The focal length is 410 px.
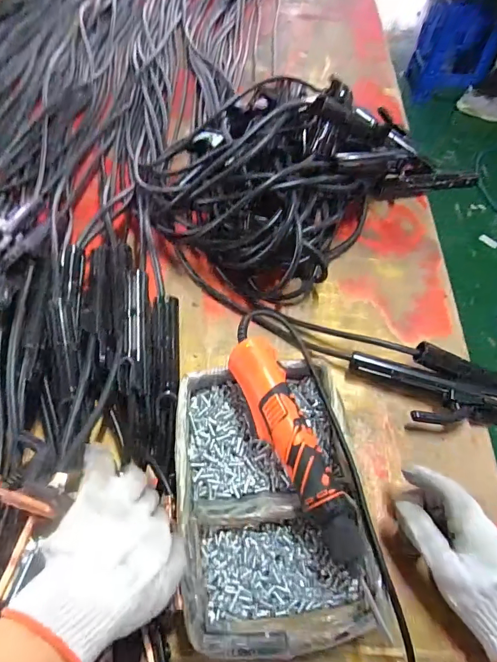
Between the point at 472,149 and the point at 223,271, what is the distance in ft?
7.801

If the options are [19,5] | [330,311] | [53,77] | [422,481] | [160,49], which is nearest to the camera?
[422,481]

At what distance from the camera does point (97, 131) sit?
32.09 inches

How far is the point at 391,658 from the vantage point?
0.378 metres

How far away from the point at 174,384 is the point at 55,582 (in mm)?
222

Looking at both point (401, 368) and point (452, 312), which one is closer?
point (401, 368)

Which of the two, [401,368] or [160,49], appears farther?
[160,49]

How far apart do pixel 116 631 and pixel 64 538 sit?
70mm

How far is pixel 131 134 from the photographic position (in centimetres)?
80.7

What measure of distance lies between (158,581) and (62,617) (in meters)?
0.076

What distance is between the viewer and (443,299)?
1.956 feet

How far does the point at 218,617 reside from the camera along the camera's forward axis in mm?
353

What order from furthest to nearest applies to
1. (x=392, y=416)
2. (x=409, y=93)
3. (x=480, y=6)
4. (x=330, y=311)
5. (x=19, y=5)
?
(x=409, y=93)
(x=480, y=6)
(x=19, y=5)
(x=330, y=311)
(x=392, y=416)

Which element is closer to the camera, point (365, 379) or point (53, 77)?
point (365, 379)

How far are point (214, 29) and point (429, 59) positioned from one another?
5.824 feet

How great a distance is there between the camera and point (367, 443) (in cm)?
48.1

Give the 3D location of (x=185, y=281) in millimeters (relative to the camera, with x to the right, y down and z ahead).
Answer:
(-93, -73, 610)

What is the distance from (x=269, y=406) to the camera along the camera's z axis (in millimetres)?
401

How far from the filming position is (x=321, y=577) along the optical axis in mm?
380

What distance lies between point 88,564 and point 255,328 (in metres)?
0.350

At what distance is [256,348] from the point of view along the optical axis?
1.421 feet

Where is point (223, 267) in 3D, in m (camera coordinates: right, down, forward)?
(-0.037, -0.093, 0.606)

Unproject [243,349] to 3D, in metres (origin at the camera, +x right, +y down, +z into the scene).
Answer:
(-0.005, 0.019, 0.438)
